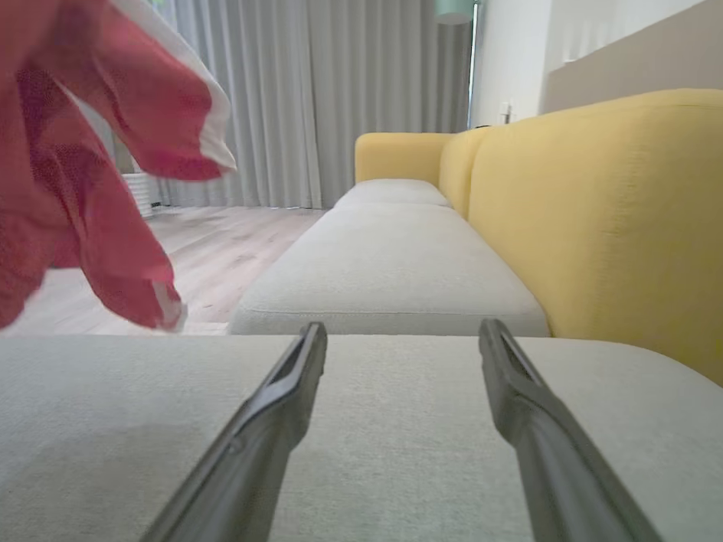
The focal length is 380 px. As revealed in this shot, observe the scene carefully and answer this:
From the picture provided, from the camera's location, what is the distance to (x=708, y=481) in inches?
9.00

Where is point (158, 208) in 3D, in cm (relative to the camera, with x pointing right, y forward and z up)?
(-188.1, 374.9, 57.2)

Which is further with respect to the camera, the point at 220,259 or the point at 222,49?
the point at 222,49

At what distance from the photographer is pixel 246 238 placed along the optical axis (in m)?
2.54

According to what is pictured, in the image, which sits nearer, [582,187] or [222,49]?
[582,187]

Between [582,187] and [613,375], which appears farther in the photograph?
[582,187]

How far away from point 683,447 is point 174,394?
0.42 m

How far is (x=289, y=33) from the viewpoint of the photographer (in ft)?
11.00

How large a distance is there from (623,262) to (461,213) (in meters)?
1.17

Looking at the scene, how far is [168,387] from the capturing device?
0.35m

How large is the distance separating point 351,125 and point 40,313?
2.74m

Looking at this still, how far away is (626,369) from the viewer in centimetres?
37.8

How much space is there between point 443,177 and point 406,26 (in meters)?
1.67

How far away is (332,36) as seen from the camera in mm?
3347

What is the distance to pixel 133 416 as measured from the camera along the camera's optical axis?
310 mm

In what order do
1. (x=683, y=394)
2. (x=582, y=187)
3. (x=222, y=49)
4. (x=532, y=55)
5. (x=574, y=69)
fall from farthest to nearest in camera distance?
(x=222, y=49)
(x=532, y=55)
(x=574, y=69)
(x=582, y=187)
(x=683, y=394)

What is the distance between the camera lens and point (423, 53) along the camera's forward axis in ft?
10.83

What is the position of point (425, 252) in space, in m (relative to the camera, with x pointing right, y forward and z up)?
(0.147, 0.862, 0.042)

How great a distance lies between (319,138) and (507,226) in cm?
292.1

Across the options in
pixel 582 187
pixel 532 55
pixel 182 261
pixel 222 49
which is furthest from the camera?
pixel 222 49

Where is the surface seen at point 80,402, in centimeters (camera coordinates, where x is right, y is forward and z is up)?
(-24.0, 33.2, -11.3)

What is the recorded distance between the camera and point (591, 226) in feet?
1.82

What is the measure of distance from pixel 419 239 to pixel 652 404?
70.3 cm
